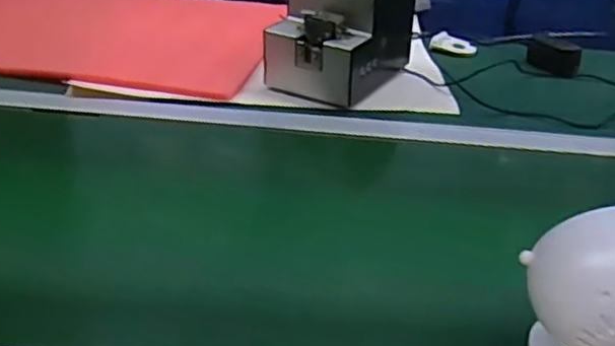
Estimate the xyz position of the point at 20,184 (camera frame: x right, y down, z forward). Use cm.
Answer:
(-41.4, 1.6, 98.8)

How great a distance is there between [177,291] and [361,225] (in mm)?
376

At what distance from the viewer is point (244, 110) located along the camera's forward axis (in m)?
0.821

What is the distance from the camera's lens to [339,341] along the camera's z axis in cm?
132.7

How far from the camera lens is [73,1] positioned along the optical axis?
43.21 inches

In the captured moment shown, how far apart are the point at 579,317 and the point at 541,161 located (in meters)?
0.864

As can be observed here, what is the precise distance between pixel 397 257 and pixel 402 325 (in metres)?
0.135

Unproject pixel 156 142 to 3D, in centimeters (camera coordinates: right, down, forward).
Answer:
(-26.7, -5.4, 120.1)

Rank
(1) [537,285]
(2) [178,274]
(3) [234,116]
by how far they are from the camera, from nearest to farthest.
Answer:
(1) [537,285], (3) [234,116], (2) [178,274]

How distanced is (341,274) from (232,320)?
0.228 meters

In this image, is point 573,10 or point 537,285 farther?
point 573,10

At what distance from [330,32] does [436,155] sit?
1.827 feet

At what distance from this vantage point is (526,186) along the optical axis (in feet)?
4.071

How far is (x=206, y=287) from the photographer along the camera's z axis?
127.5cm

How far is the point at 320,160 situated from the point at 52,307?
0.544 meters

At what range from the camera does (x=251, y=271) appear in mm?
1307

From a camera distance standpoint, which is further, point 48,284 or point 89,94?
point 48,284

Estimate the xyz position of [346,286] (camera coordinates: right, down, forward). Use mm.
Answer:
(78, 226, 1328)

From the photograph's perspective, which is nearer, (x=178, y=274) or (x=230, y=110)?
(x=230, y=110)

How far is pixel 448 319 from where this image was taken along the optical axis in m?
1.300

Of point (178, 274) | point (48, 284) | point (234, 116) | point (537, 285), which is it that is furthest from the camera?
point (178, 274)

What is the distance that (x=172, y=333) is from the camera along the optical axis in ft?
4.072

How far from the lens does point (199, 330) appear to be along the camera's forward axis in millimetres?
1265
